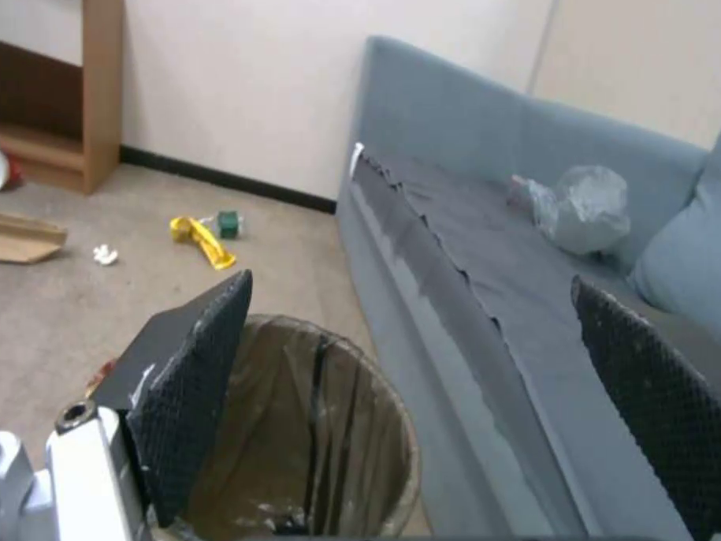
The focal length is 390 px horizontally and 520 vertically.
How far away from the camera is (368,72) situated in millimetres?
1373

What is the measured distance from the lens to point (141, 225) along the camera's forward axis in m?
1.10

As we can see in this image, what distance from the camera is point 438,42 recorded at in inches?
59.78

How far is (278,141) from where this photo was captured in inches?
59.82

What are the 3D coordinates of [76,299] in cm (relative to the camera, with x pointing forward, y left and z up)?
(79.0, 57.8, -4.4)

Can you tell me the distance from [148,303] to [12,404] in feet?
0.97

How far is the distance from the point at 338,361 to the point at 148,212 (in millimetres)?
974

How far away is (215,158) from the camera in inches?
58.59

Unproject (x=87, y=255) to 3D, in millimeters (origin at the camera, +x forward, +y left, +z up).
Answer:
(914, 642, 27)

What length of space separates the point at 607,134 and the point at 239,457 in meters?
1.17

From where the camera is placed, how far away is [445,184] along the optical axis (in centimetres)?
116.6

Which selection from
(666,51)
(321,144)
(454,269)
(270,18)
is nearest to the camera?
(454,269)

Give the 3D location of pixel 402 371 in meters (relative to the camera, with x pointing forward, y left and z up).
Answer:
(0.785, -0.086, -0.153)

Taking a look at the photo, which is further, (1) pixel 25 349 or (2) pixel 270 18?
(2) pixel 270 18

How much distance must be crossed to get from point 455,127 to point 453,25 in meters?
0.32

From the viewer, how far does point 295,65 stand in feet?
4.70

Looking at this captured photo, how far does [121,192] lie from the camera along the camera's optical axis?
1216 millimetres

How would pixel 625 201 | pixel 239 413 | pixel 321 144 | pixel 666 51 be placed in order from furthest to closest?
1. pixel 321 144
2. pixel 666 51
3. pixel 625 201
4. pixel 239 413

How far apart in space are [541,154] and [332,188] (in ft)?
2.64

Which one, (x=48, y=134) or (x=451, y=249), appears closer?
(x=451, y=249)

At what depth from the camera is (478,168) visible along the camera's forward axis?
1509 mm

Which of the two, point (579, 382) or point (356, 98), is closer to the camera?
point (579, 382)

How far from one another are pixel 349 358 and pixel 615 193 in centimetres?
79.9
